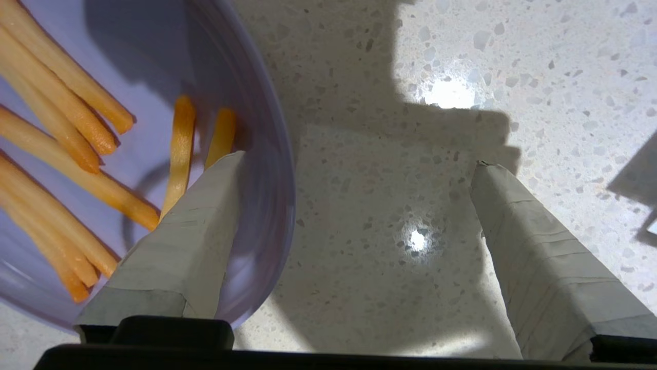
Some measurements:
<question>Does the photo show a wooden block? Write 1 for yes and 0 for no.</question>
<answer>0</answer>
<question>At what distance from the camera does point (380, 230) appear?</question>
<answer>15.2 cm</answer>
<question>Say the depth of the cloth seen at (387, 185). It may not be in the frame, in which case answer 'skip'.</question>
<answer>skip</answer>
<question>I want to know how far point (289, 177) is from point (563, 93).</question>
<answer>10.5 cm</answer>
